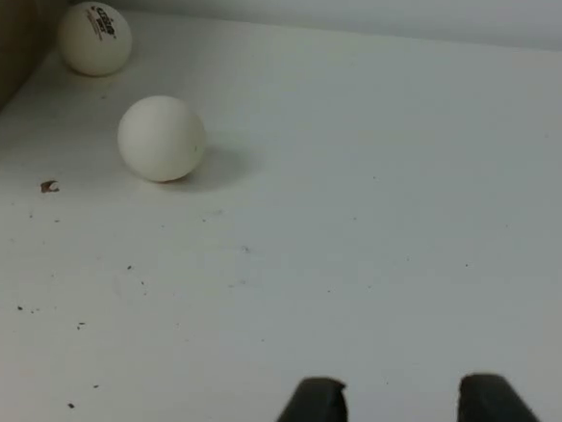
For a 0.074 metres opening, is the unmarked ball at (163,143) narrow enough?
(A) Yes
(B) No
(A) Yes
